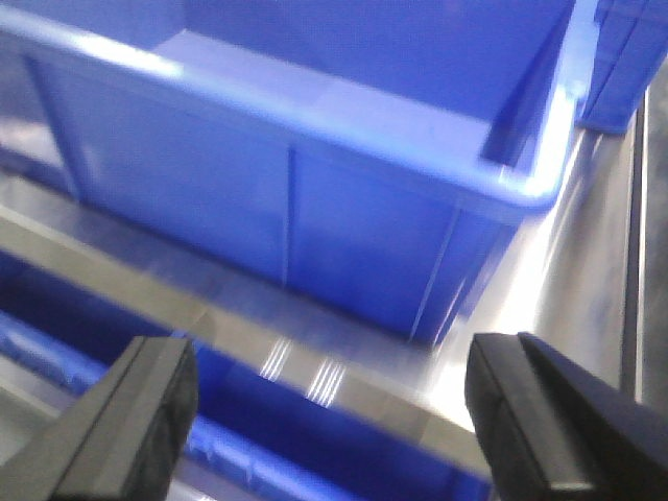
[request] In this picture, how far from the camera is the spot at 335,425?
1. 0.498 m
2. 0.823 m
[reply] 2. 0.823 m
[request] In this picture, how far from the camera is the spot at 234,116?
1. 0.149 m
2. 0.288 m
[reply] 2. 0.288 m
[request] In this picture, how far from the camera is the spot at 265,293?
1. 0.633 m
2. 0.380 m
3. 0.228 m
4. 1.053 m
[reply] 2. 0.380 m
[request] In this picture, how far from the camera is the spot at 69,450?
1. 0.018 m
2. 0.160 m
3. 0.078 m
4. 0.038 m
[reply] 3. 0.078 m
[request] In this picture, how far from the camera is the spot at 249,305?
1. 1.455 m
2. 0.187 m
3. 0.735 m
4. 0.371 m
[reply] 4. 0.371 m
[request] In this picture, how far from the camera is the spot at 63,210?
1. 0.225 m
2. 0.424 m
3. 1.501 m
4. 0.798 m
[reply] 2. 0.424 m
